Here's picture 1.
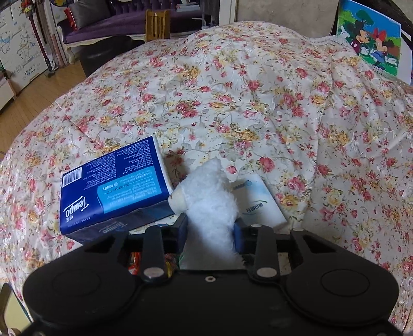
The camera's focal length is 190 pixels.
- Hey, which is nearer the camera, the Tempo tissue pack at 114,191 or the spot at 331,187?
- the Tempo tissue pack at 114,191
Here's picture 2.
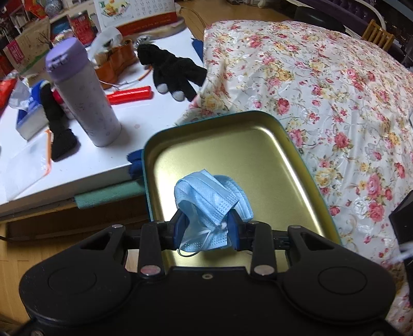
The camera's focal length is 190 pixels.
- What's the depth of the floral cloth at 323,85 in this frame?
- 0.247 m
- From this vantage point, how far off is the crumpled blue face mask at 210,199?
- 0.140 m
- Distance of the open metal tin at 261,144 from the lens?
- 0.274 m
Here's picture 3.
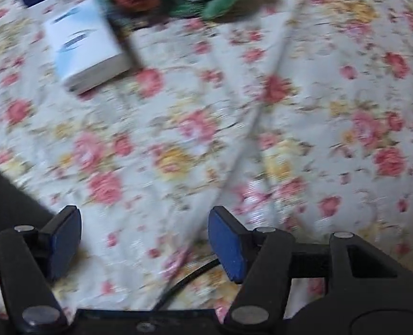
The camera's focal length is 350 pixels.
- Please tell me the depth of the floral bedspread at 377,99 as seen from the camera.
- 0.252 m
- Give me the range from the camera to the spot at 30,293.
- 0.061 m
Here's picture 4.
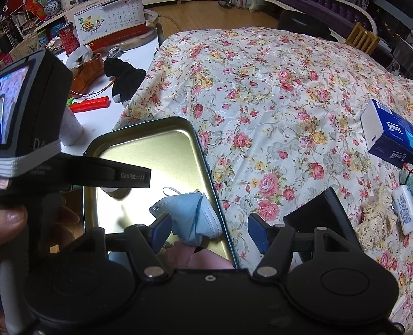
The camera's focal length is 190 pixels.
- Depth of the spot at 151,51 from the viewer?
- 0.516 m
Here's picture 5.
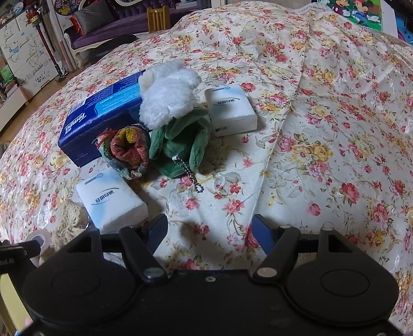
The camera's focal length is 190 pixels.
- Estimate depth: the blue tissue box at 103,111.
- 0.205 m
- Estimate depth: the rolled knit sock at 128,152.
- 0.171 m
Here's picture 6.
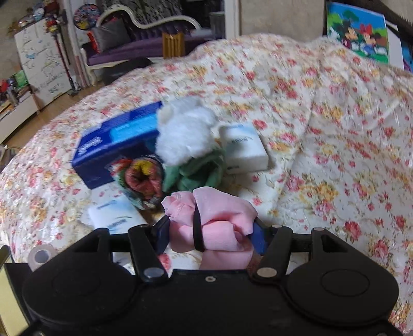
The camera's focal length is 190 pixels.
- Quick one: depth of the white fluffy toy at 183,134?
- 0.154 m
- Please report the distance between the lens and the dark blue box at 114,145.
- 0.222 m
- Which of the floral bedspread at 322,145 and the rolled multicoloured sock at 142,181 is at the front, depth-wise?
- the rolled multicoloured sock
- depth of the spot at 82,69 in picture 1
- 1.353 m
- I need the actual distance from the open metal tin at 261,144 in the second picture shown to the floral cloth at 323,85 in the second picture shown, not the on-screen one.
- 0.146 m
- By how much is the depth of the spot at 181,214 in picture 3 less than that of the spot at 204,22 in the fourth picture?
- 1.122 m
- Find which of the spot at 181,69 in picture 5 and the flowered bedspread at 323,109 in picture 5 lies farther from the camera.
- the flowered bedspread at 323,109 in picture 5
